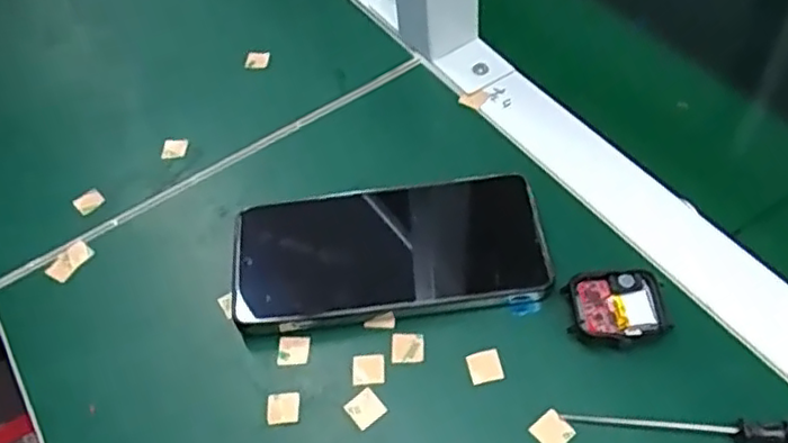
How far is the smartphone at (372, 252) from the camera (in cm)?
37.7
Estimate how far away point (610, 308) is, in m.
0.339
